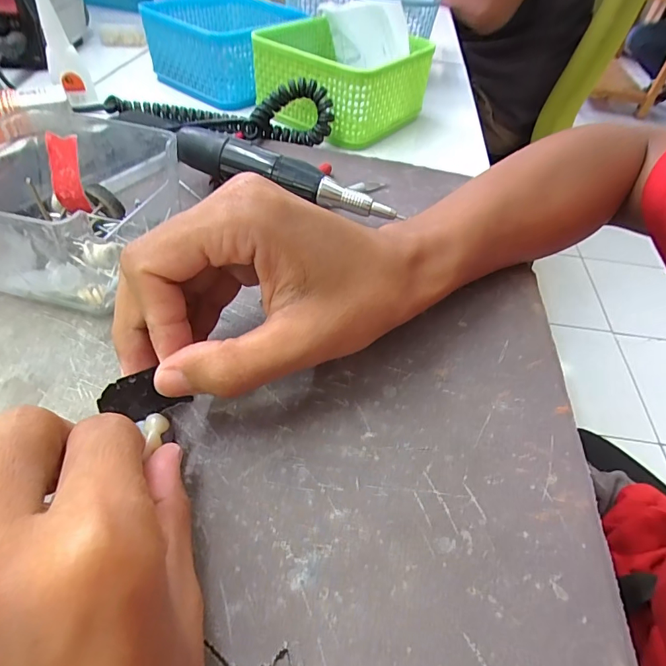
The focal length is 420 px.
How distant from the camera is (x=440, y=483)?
17.4 cm

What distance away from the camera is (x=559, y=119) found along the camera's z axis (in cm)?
99.9

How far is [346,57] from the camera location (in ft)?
1.456

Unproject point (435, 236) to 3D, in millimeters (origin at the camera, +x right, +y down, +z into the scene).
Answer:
(49, -46, 202)

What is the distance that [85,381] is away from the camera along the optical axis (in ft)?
0.637

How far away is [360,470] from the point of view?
0.175m

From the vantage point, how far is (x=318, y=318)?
0.158 metres

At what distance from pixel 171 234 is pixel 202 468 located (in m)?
0.092

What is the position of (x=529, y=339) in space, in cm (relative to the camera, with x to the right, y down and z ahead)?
(10.9, 0.3, 23.2)

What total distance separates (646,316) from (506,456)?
1.447 meters

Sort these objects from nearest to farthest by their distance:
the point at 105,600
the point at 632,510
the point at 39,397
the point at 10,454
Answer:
the point at 105,600, the point at 10,454, the point at 39,397, the point at 632,510

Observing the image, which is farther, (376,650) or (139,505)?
(376,650)

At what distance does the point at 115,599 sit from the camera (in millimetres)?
79

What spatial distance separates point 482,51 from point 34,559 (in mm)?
1153

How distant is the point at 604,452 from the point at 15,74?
88.2 centimetres

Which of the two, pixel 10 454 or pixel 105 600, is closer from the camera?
pixel 105 600

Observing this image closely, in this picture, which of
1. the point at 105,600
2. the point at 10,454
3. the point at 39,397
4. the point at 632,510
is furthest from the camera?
the point at 632,510

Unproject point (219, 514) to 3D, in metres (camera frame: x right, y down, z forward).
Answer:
(-0.043, 0.068, 0.160)

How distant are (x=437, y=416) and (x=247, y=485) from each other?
0.295ft

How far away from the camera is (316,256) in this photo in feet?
0.511

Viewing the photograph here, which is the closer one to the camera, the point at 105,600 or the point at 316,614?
the point at 105,600

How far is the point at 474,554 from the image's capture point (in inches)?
6.16

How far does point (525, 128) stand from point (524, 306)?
3.550ft
